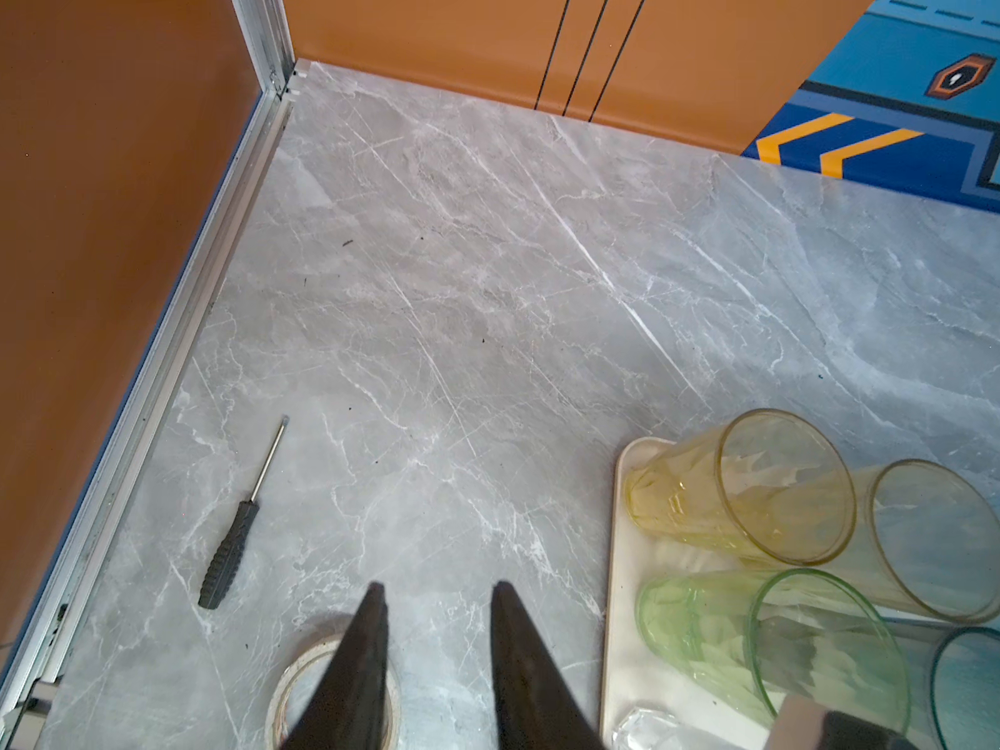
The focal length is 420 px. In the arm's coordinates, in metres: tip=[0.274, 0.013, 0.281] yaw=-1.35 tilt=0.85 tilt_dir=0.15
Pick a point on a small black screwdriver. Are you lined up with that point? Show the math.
Small black screwdriver: pixel (239, 539)
Going straight down, the gripper lands at: (411, 565)
Gap right in the picture ≈ -0.135 m
Gap up in the picture ≈ 0.019 m
Picture right, in the arm's axes = (cos(yaw), sin(yaw)) = (cos(-1.35), sin(-1.35)) = (0.219, -0.976)
Picture up, in the arm's axes = (-sin(yaw), cos(yaw)) = (0.976, 0.219)
Move = gap right * picture right + gap up * picture up = -0.135 * (0.219, -0.976) + 0.019 * (0.976, 0.219) = (-0.011, 0.136) m
New position = tip + move = (0.274, 0.013) + (-0.011, 0.136) = (0.263, 0.149) m
Distance to move = sqrt((-0.011)^2 + 0.136^2) = 0.136 m
Lined up (within 0.02 m)? 0.136 >= 0.02, so no
